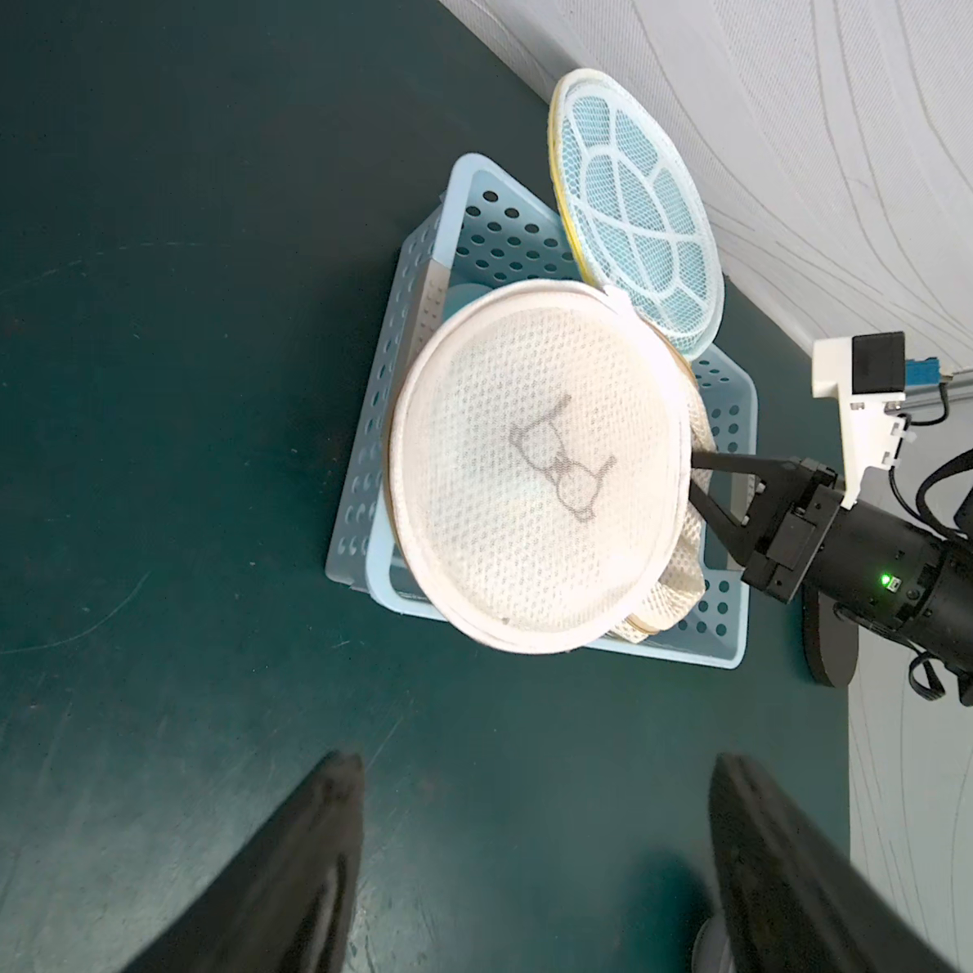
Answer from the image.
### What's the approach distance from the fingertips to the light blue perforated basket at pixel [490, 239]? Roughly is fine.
about 28 centimeters

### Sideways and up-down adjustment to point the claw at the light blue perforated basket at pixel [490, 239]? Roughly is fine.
left by 3 centimeters, up by 6 centimeters

